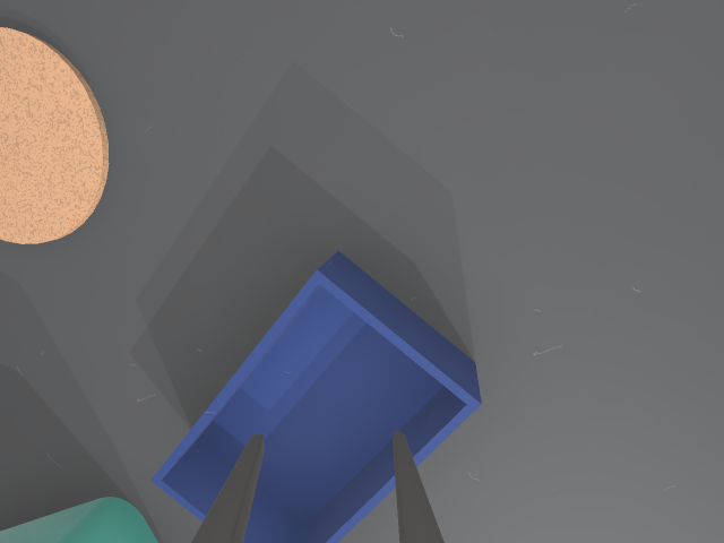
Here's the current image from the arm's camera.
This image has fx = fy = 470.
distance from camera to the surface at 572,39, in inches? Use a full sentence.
The z-distance from the camera to the surface at 572,39 is 6.7 in.
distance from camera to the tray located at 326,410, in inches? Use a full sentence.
The z-distance from the camera to the tray located at 326,410 is 8.7 in.
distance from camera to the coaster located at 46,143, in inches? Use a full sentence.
The z-distance from the camera to the coaster located at 46,143 is 8.3 in.
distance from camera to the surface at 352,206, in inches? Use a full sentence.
The z-distance from the camera to the surface at 352,206 is 7.8 in.
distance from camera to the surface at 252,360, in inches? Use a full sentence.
The z-distance from the camera to the surface at 252,360 is 7.2 in.
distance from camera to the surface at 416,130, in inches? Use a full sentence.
The z-distance from the camera to the surface at 416,130 is 7.4 in.
